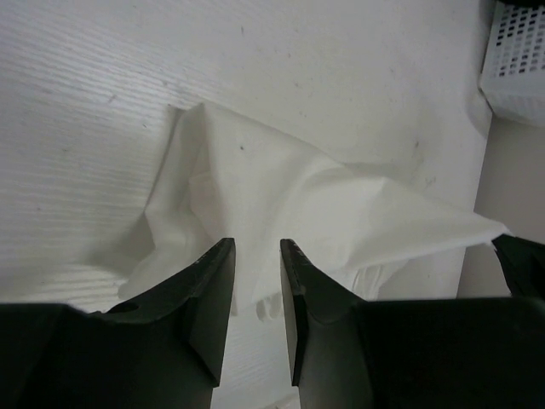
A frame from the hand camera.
[INFO] the white fabric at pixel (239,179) L/R of the fingertips: left
[INFO] fingers to the white fabric forward along the gripper's pointing direction (inches): 2.1
